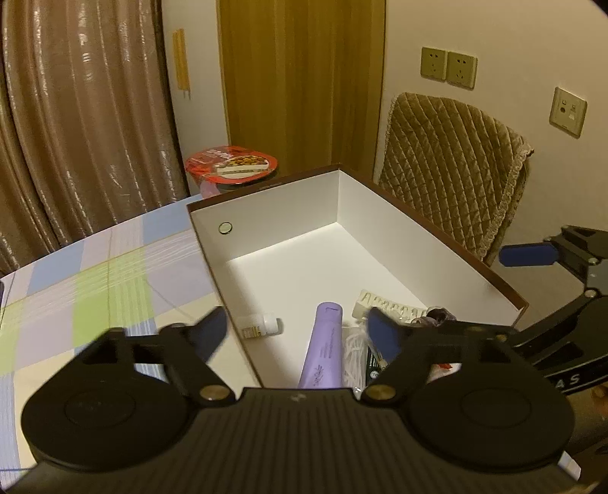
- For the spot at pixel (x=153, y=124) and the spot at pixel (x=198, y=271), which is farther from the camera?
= spot at pixel (x=153, y=124)
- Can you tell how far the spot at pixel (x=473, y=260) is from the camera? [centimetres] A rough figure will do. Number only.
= 26
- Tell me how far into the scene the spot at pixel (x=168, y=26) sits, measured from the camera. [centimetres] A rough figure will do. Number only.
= 78
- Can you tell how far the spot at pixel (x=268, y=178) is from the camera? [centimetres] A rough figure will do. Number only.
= 46
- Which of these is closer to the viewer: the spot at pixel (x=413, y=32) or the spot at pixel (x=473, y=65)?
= spot at pixel (x=473, y=65)
